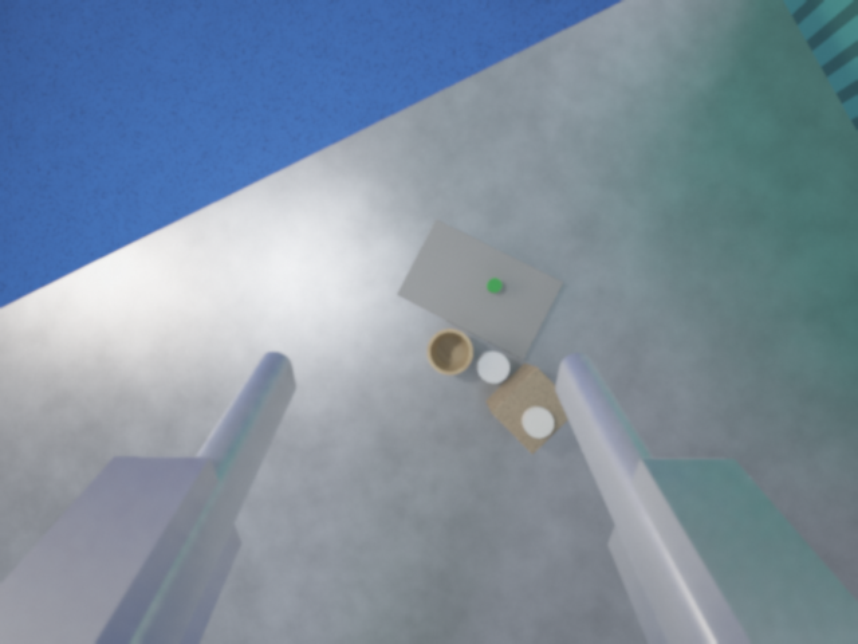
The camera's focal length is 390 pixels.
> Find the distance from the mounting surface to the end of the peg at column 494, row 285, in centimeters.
Roughly 1 cm
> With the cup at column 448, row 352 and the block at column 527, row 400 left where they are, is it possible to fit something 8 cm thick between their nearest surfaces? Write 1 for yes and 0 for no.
0
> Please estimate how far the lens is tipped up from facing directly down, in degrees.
Roughly 4 deg
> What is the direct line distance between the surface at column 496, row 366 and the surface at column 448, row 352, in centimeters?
Roughly 6 cm
